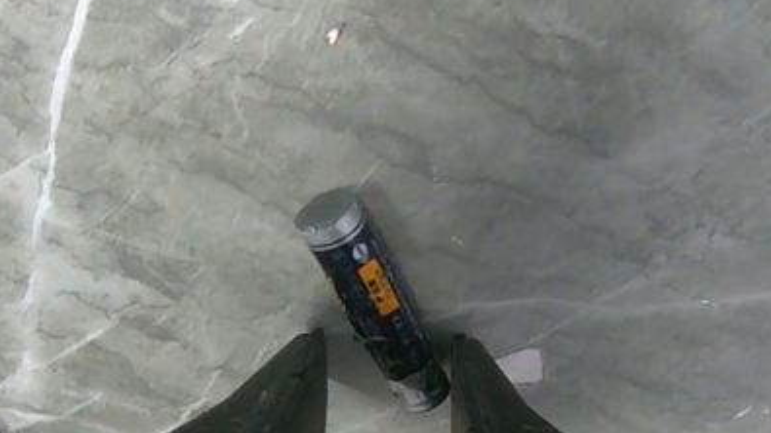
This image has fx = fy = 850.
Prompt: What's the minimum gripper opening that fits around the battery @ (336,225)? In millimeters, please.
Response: 10mm.

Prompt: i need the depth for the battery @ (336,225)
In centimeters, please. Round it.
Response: 13cm.

